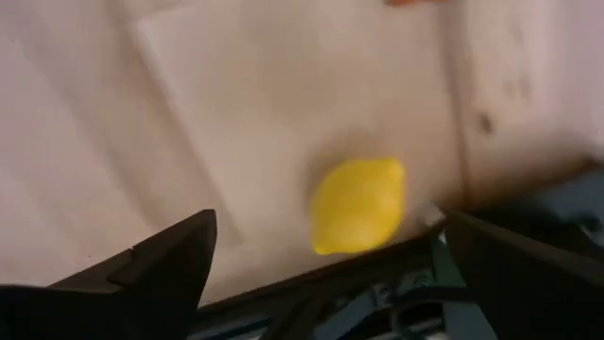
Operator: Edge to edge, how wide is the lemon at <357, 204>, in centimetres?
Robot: 5.0 centimetres wide.
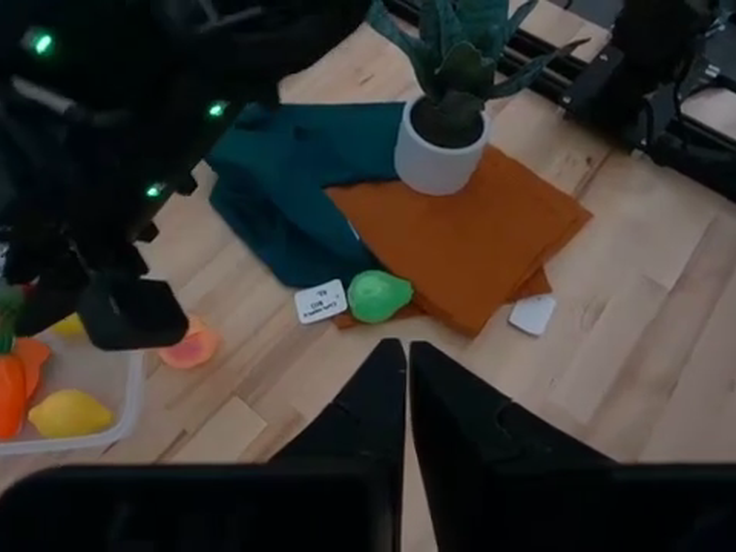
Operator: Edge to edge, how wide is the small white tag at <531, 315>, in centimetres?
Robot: 3.7 centimetres wide.
